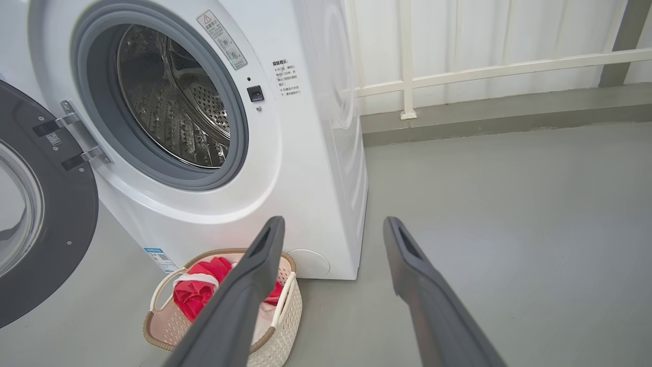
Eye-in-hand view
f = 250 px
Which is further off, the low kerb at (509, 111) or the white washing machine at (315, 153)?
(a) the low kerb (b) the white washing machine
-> a
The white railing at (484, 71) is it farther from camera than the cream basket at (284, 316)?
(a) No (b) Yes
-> b
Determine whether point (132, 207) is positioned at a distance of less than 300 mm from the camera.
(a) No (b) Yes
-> a
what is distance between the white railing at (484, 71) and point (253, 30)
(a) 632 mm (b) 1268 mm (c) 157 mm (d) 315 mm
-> b
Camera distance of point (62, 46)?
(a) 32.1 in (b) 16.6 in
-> b
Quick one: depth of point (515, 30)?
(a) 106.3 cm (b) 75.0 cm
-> a
